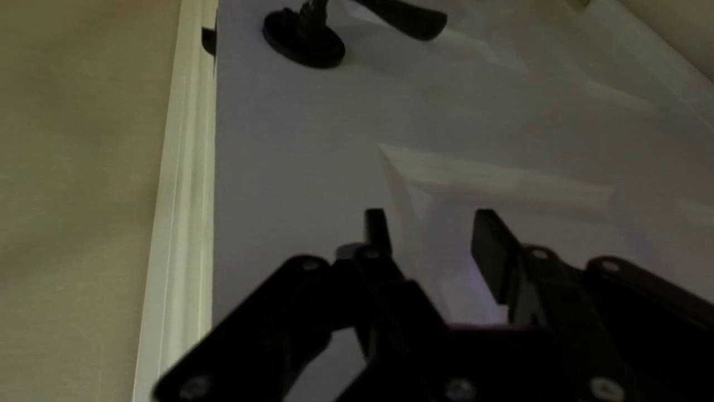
Can you tell me which is farther away, the spot at pixel (x=501, y=253) or the spot at pixel (x=637, y=283)?
[1] the spot at pixel (x=637, y=283) [2] the spot at pixel (x=501, y=253)
[2]
How far away from the viewer does the spot at pixel (x=466, y=383) sit?
[1] 15.8 cm [2] 1.5 cm [3] 3.3 cm [4] 7.3 cm
[4]
What's the as-the-crow-flies distance from the spot at pixel (x=393, y=281) to the spot at pixel (x=698, y=322)?
[1] 2.2 cm [2] 7.2 cm [3] 3.9 cm
[2]
What's the distance to the spot at pixel (x=698, y=322) from the camera position?
[1] 9.6 cm [2] 5.8 cm
[1]
Depth reading at the spot at pixel (x=393, y=281)?
[1] 11.0 cm [2] 5.2 cm
[1]
which is deeper the spot at pixel (x=573, y=317) or the spot at pixel (x=527, y=283)
[1] the spot at pixel (x=573, y=317) [2] the spot at pixel (x=527, y=283)
[2]
